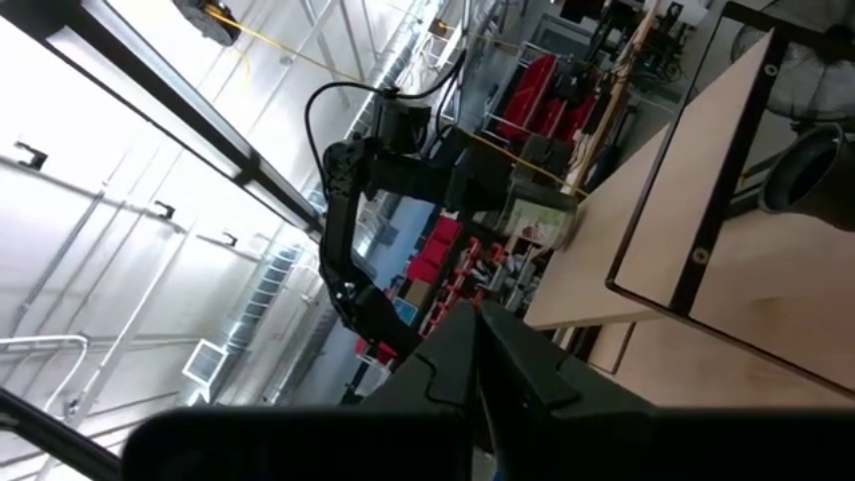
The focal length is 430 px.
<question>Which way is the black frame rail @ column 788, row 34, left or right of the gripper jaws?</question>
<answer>Right</answer>
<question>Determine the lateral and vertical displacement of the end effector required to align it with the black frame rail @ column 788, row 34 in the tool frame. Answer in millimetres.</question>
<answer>Right 211 millimetres, up 85 millimetres</answer>
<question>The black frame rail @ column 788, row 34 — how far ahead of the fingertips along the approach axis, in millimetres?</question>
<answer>198 millimetres</answer>
